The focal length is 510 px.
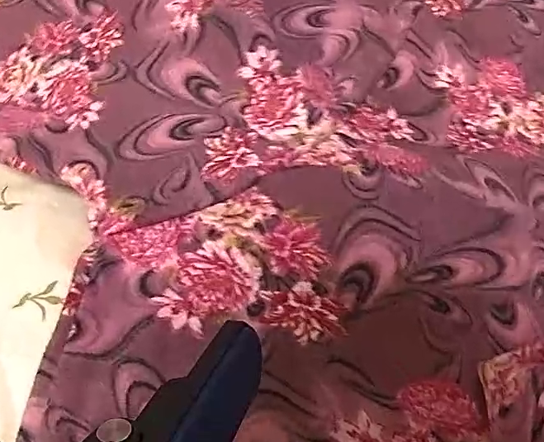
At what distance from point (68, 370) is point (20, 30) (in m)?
0.14

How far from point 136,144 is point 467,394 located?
5.69 inches

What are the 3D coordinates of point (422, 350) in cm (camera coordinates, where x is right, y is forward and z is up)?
(4.6, 15.5, -4.2)

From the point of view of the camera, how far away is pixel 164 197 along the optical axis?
0.18 metres

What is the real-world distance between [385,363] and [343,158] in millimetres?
84

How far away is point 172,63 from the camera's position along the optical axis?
0.20 metres

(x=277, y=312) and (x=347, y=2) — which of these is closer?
(x=277, y=312)

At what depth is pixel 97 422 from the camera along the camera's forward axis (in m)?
0.14

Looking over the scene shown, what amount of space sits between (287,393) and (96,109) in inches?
4.98

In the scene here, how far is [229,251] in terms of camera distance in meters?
0.17

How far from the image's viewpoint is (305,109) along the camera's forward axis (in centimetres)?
20.7

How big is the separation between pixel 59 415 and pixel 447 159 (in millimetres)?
181

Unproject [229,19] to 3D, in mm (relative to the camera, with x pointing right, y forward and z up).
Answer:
(-22, 206, 84)

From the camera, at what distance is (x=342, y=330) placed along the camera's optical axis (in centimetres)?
15.9

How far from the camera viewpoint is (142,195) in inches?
6.86

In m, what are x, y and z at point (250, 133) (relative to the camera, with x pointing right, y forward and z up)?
(-0.009, 0.197, 0.033)

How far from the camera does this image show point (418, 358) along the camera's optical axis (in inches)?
6.06

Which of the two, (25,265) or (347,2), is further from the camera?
(347,2)

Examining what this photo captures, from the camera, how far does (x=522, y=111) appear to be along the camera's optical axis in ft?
0.74

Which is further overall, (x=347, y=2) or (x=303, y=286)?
(x=347, y=2)

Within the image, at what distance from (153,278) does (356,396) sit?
2.87 inches
